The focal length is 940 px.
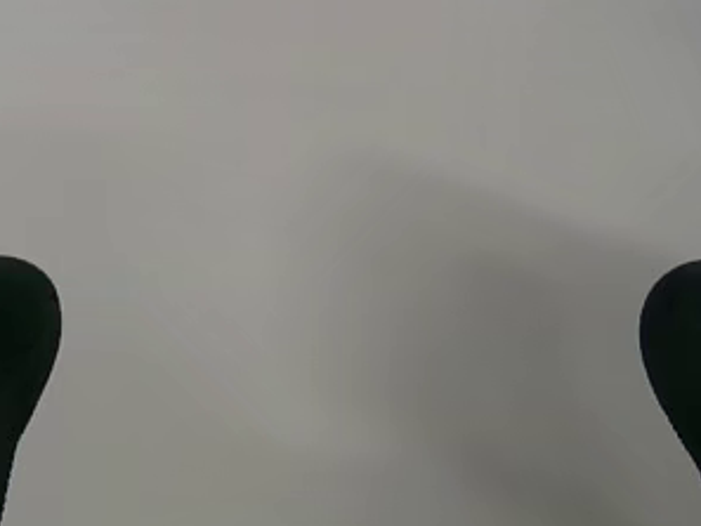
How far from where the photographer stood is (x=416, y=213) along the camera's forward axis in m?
0.161

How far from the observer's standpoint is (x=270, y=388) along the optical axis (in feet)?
0.474

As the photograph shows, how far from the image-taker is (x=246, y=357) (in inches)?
5.85

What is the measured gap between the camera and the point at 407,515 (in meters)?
0.127

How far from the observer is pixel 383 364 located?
14.3cm
